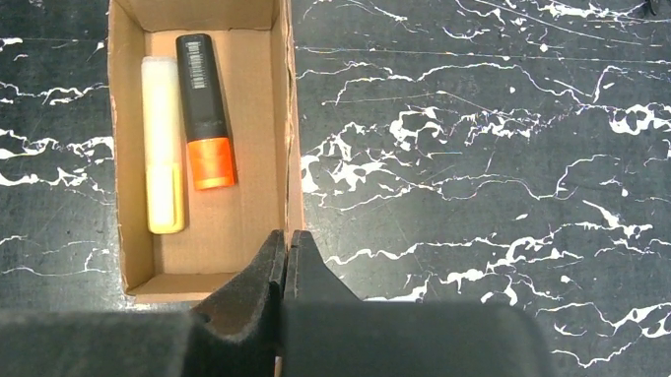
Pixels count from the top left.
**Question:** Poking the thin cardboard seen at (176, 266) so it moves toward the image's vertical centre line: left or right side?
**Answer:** Left.

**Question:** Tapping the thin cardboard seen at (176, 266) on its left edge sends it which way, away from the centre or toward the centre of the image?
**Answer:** Toward the centre.

